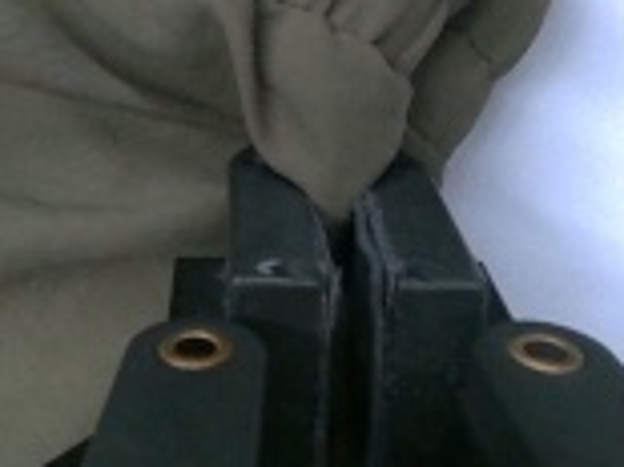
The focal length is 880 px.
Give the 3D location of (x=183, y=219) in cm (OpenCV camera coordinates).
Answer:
(-1.5, -0.2, 9.9)

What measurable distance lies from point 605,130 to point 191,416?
97 mm

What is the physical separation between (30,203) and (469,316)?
0.057 m

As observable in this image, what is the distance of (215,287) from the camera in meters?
0.083

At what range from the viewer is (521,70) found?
0.468 ft

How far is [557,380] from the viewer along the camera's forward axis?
0.068 metres

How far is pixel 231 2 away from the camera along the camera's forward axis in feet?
0.274

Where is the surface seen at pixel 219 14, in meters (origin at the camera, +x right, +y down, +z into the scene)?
(-0.009, -0.022, 0.084)

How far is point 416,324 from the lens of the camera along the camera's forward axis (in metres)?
0.074

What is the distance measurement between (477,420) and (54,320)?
5.5 cm

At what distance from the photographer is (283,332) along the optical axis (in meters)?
0.074

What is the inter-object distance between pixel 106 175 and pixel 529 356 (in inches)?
2.11

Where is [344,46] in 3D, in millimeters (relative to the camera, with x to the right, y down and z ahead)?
(3, -18, 83)

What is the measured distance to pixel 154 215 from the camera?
100mm

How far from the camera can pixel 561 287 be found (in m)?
0.130

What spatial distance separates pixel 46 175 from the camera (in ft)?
0.340
